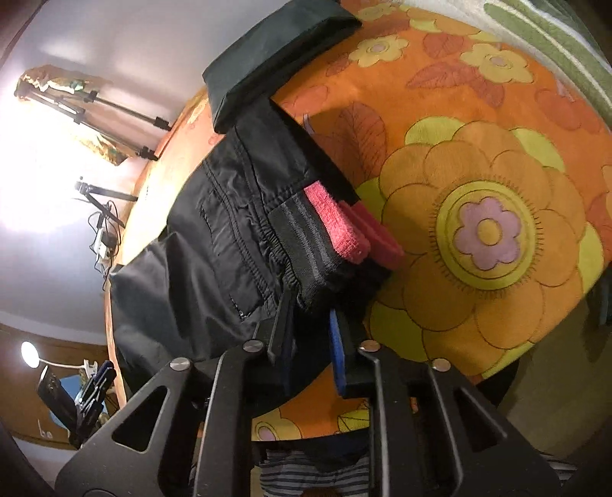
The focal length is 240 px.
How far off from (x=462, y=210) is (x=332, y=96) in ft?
0.512

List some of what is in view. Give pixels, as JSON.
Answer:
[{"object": "waistband", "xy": [306, 245]}]

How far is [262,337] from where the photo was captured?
83mm

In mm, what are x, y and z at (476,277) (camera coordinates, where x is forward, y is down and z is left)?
(102, 19, -90)

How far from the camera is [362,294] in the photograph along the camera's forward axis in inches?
4.45

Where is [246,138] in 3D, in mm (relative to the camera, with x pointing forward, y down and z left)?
(179, -86, 51)

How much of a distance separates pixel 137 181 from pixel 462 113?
0.781 meters

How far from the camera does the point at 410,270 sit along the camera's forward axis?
0.124 metres

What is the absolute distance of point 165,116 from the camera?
465mm

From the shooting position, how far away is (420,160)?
13.4 cm

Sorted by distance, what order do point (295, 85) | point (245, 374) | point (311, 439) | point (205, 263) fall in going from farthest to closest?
point (295, 85) > point (205, 263) > point (311, 439) > point (245, 374)

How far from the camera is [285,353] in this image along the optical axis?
0.248ft

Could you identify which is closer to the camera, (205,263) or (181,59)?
(205,263)

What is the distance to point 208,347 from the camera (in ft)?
0.558

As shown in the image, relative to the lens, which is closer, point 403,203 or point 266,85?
point 403,203

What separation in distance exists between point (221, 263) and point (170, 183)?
0.276m

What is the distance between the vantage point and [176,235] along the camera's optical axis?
9.24 inches

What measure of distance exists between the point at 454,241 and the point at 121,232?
77.4 centimetres
